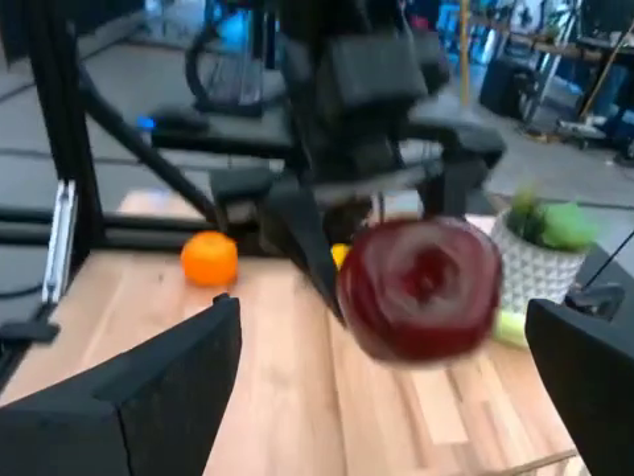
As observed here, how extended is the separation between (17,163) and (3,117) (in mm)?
760

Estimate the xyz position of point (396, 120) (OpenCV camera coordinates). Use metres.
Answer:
(0.045, -0.065, 0.235)

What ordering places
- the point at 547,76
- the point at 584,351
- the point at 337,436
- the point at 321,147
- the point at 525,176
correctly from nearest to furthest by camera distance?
the point at 584,351, the point at 321,147, the point at 337,436, the point at 525,176, the point at 547,76

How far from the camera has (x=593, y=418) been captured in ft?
0.258

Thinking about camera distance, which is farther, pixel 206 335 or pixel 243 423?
pixel 243 423

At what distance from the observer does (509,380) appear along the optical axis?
51.3 cm

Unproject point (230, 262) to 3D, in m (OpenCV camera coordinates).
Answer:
(-0.116, 0.033, 0.595)

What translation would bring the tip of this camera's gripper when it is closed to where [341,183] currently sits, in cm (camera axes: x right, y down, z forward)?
(-0.4, -5.2, 14.7)

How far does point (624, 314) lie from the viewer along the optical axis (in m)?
1.990

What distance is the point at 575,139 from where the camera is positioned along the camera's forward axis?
4279mm

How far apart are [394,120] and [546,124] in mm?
4992

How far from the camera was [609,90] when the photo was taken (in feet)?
13.309

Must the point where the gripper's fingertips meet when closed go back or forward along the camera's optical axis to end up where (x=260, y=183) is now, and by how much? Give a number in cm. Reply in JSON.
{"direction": "forward", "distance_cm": 12.4}

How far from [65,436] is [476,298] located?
14.8cm

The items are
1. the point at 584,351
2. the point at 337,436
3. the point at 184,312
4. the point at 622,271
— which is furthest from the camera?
the point at 622,271

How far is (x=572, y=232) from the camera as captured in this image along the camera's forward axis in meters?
0.537

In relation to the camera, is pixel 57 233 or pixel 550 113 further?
pixel 550 113

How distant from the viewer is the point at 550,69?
4131mm

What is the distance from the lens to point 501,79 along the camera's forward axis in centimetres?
438.4

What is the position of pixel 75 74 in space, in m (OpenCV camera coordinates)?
(-0.281, -0.191, 0.523)

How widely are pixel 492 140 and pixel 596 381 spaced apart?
21.2 cm

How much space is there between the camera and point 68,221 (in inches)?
22.76

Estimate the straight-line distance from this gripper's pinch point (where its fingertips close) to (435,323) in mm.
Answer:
66

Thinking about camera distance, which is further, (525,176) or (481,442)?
(525,176)

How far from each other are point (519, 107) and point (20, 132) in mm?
4468

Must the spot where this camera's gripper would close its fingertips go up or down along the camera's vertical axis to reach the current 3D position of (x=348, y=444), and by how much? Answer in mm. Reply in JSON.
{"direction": "down", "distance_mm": 188}

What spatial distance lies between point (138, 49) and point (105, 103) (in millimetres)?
4476
